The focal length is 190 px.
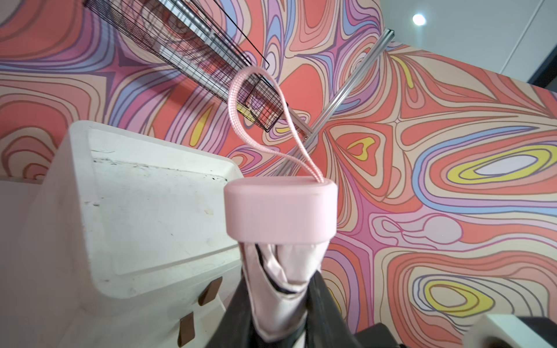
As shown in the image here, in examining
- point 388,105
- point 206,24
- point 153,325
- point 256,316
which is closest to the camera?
point 256,316

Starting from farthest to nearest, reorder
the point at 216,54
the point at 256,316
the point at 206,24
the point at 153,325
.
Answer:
the point at 216,54
the point at 206,24
the point at 153,325
the point at 256,316

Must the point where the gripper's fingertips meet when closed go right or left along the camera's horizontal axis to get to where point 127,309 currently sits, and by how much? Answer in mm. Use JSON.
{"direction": "left", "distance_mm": 125}

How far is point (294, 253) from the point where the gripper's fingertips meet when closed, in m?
0.04

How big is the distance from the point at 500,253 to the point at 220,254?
73.3 centimetres

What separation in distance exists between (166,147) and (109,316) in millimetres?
211

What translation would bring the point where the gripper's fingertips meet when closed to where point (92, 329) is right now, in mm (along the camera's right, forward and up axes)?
(-148, 58, -67)

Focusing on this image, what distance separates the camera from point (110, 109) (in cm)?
44.3

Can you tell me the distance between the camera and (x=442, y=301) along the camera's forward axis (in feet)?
1.87

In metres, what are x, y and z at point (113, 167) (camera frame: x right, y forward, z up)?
(-0.213, 0.249, 0.004)

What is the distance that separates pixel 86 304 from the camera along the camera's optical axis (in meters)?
0.14

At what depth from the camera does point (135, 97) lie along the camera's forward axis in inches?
18.14

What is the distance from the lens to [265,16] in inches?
20.86

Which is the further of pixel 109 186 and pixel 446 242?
pixel 446 242

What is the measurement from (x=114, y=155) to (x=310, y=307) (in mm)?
305

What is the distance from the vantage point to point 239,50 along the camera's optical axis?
54.0 cm

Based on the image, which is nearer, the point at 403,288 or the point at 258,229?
the point at 258,229

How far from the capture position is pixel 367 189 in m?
0.75

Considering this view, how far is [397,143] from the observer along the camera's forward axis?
71.8 cm

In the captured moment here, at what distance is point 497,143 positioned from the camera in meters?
0.57

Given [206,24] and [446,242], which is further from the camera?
[446,242]

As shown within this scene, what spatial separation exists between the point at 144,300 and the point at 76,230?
8.0 centimetres

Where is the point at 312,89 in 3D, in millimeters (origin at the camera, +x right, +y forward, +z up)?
(133, 797, 312)

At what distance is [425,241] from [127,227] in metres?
0.76

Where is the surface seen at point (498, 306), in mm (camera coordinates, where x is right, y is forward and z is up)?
(571, 506, -331)

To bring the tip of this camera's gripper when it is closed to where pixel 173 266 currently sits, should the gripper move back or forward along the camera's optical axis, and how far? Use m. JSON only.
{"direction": "forward", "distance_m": 0.105}

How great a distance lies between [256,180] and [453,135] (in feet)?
2.65
